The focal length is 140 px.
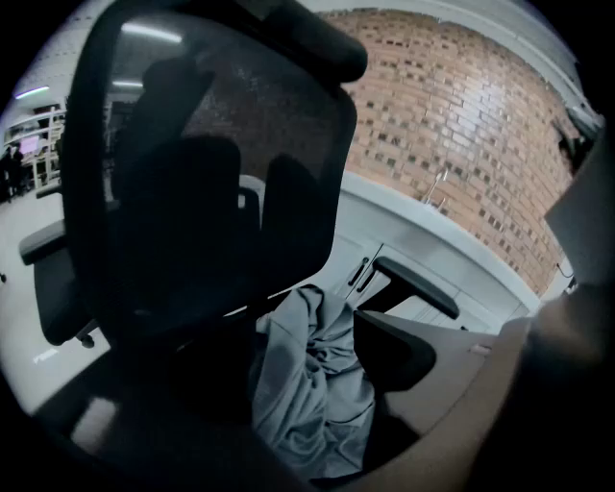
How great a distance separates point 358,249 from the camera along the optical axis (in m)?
0.38

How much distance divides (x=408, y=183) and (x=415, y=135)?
0.27 m

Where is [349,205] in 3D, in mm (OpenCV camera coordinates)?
(116, -99, 360)

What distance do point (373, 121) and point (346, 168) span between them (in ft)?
1.07

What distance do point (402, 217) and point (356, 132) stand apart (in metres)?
0.72

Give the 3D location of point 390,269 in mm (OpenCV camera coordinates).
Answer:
(173, 53, 264)

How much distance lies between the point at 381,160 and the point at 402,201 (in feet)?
1.92

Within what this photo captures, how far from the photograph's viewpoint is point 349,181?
337 mm

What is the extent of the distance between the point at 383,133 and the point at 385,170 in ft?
0.72

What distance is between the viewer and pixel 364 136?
2.255 feet

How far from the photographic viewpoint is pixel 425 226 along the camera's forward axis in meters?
0.27

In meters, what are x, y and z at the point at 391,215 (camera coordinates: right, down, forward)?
(0.206, -0.066, 0.310)

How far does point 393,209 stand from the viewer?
11.73 inches

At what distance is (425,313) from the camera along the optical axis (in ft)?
1.04

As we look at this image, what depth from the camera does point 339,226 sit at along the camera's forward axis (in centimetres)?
39.1

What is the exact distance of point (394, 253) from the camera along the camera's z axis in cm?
32.9

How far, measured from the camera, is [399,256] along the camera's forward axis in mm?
323
